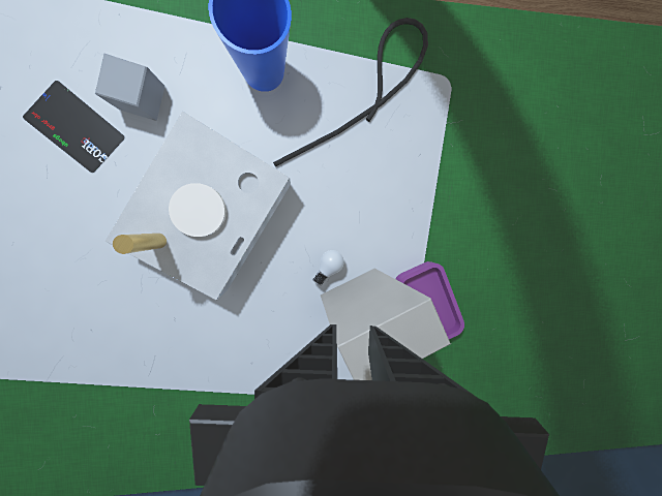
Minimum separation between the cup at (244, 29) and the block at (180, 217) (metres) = 0.065
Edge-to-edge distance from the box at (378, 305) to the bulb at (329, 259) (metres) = 0.013
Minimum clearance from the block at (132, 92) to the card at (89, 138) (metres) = 0.018
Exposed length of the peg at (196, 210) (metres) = 0.007
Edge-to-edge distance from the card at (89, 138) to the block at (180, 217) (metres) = 0.058
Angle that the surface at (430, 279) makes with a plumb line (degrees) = 90
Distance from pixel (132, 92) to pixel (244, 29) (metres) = 0.125
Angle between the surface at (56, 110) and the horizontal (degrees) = 0
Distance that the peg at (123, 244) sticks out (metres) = 0.057
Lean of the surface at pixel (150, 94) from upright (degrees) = 0
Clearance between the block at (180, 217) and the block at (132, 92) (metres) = 0.039
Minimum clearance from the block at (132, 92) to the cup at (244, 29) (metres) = 0.080
